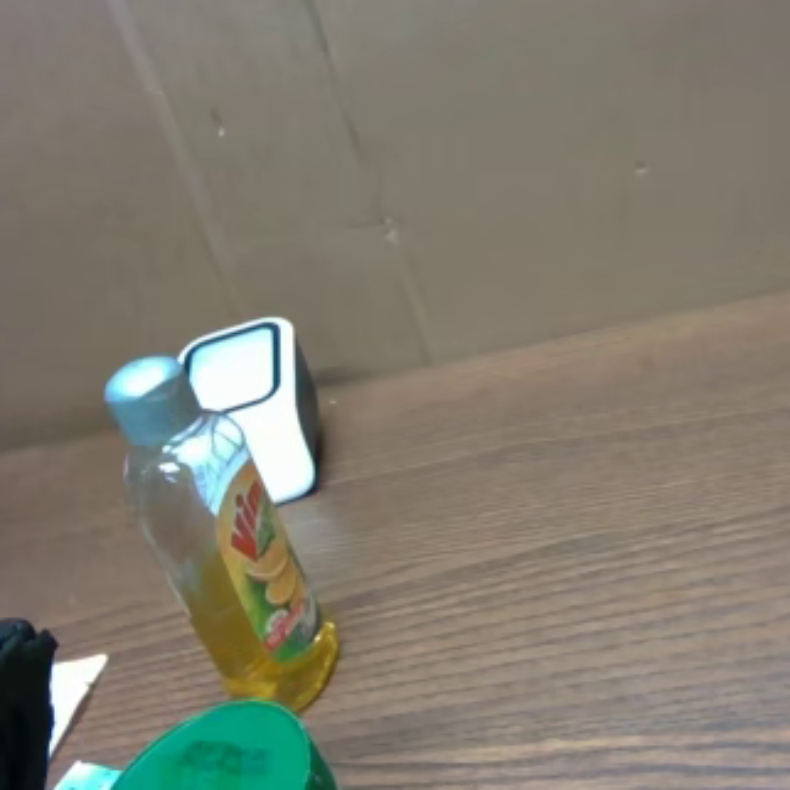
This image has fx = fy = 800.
Suppose the photo is turned upside down. Does the bottle at (200, 503) end up nearer the bottom than the green-lidded jar?
yes

Which side of the bottle at (200, 503) do I nudge, right or left, so it ends up closer to the middle of the image?
left

